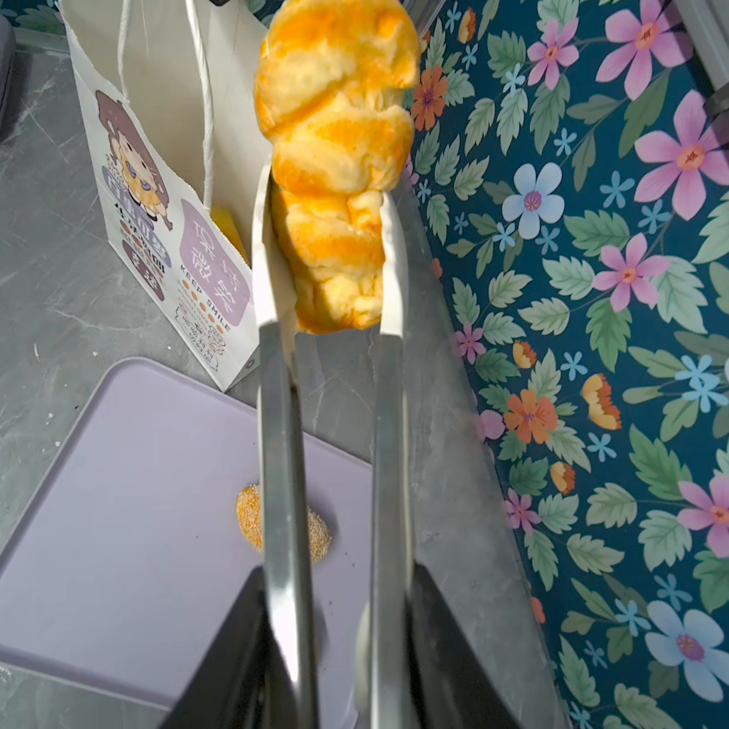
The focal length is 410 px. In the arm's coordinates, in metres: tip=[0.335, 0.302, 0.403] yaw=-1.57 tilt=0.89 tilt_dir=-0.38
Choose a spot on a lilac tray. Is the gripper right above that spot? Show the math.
Lilac tray: pixel (123, 565)
Where the gripper would land: (331, 584)
Offset right in the picture ≈ -0.041 m
Offset up in the picture ≈ -0.035 m, ignoring height (the point only appears above the landing spot because of the viewpoint)
Picture right, in the arm's axes = (cos(yaw), sin(yaw)) = (cos(-1.57), sin(-1.57)) = (0.001, -1.000)
Picture up, in the arm's axes = (-sin(yaw), cos(yaw)) = (1.000, 0.001)
Move = offset right × picture right + offset up × picture up = -0.041 × (0.001, -1.000) + (-0.035) × (1.000, 0.001) = (-0.035, 0.041) m
Target = tip + move = (0.335, 0.302) + (-0.035, 0.041) = (0.300, 0.343) m
Length of the move = √((-0.035)² + 0.041²) = 0.054 m
Lined up (within 0.02 m)? 0.054 ≥ 0.02, so no
